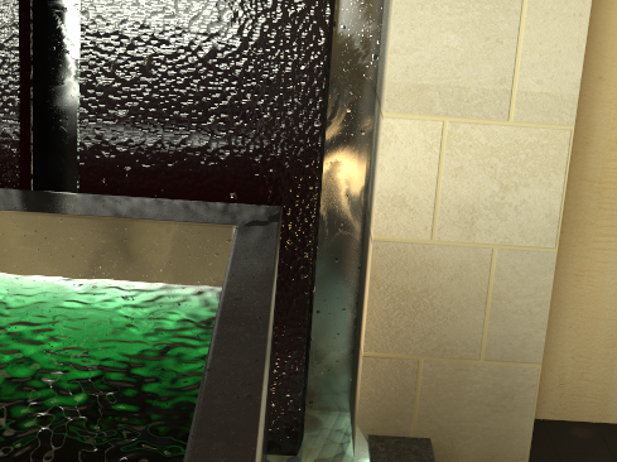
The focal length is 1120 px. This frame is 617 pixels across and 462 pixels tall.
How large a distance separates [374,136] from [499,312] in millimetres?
562

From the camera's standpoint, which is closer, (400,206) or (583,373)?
(400,206)

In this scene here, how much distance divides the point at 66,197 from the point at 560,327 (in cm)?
149

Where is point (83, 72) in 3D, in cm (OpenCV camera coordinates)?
(-53, -38, 266)

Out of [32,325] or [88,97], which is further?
[88,97]

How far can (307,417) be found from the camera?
314 cm

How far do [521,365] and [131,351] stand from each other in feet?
4.14

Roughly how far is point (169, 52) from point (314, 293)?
2.75ft

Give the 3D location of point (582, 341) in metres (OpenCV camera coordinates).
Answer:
(0.78, 0.32, 3.19)

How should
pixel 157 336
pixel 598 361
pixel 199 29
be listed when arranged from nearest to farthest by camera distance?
pixel 157 336 < pixel 199 29 < pixel 598 361

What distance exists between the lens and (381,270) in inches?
110

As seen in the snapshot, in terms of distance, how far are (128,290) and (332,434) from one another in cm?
103

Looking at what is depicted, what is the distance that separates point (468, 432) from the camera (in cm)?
291

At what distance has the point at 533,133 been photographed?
269 cm

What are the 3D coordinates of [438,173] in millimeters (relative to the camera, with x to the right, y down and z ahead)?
(316, -139, 2714)

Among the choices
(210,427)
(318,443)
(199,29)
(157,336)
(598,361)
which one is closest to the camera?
(210,427)

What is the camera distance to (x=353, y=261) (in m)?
3.10

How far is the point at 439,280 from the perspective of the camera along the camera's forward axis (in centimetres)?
279

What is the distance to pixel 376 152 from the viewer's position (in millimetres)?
2820

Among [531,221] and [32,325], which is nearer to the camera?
[32,325]

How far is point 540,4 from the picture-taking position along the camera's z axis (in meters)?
2.60

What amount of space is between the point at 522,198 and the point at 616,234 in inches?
19.8

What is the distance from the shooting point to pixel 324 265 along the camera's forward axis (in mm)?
3100
